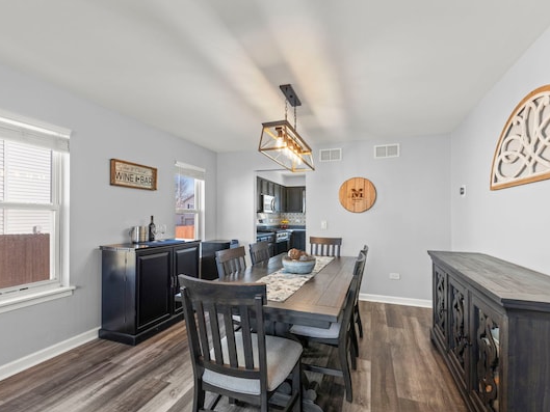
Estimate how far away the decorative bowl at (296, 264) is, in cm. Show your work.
Edge pixels: (281, 263), (315, 264)
Real span ≈ 28.7 cm
Span in pixels = √((315 - 281)² + (264 - 263)²) = 34 px
Focal length ≈ 280 px
Distance = focal length · real span / span in pixels = 280 · 28.7 / 34 = 236.4 cm
